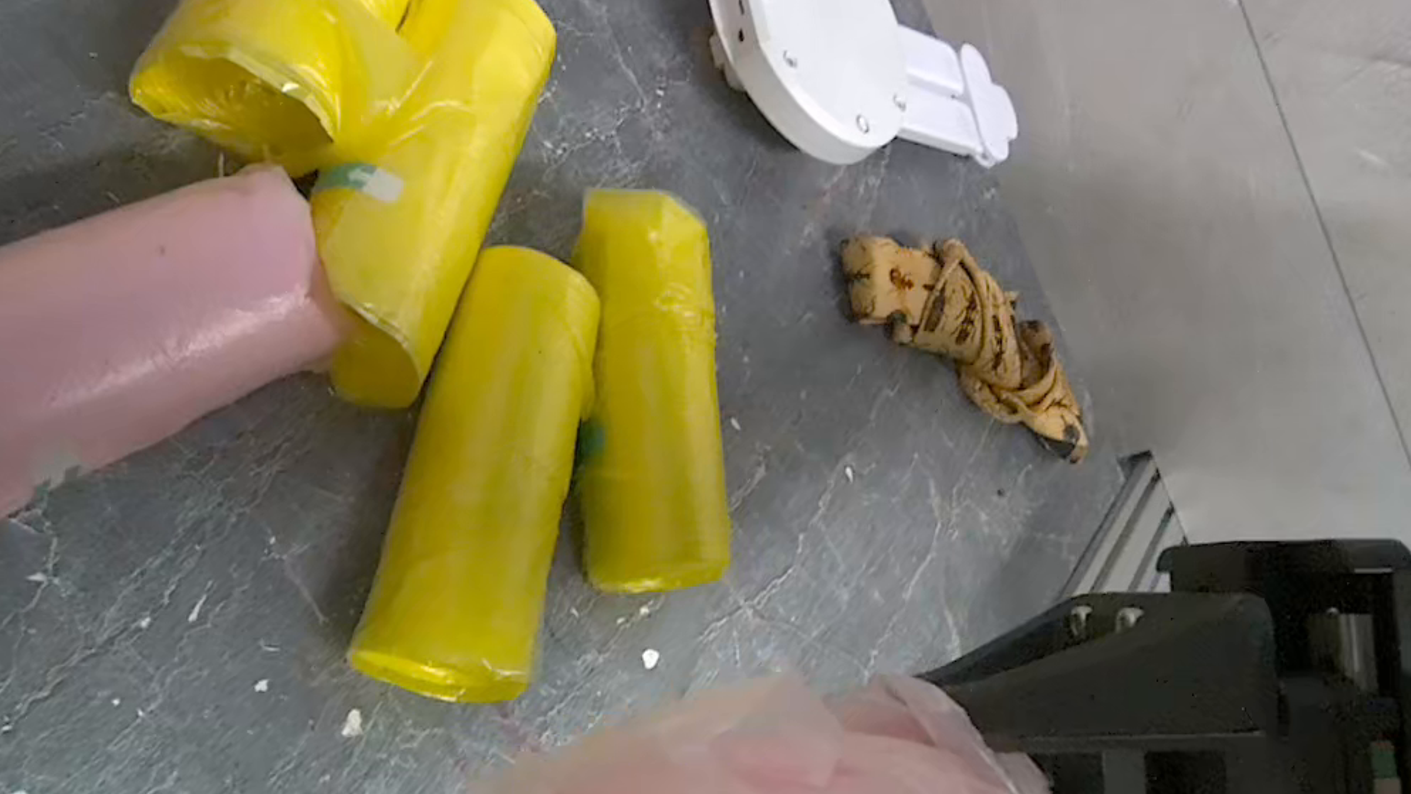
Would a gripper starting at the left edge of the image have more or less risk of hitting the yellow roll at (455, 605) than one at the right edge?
more

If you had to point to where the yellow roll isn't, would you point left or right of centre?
right

